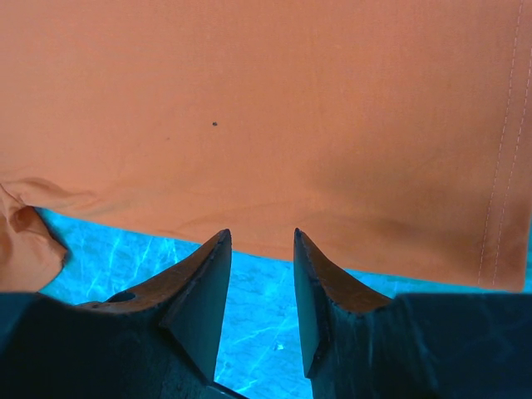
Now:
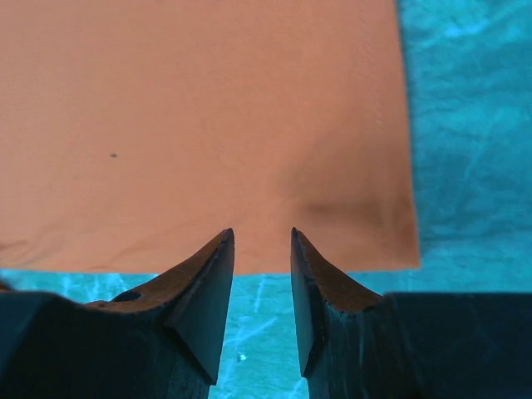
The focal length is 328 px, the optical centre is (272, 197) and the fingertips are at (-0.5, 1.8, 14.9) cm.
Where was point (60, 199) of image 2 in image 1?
[142, 158]
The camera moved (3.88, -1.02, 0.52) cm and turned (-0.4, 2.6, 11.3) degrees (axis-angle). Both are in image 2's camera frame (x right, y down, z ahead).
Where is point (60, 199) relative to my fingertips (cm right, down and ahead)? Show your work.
In image 1: (142, 158)
Lens distortion: small
With the camera's turn undone = (142, 158) rotated by (0.4, -2.6, -11.3) degrees = (119, 183)
Shift in x = 119 - 60 = 59 px
Pixels from centre = 119 - 272 = -153 px
Depth = (focal length × move right - pixels from centre × move ahead) / shift = (328 × 3.88 - (-153) × 0.52) / 59 = (1272.64 - (-79.56)) / 59 = 1352.2 / 59 = 22.9 cm
Right of the camera ≈ -15.0 cm
Down from the camera ≈ 0.1 cm
From the fingertips = (right, down, depth) - fingertips = (-15.0, 0.1, 22.9) - (-0.5, 1.8, 14.9) = (-14.5, -1.7, 8.0) cm
Is that point where the fingertips would close? no
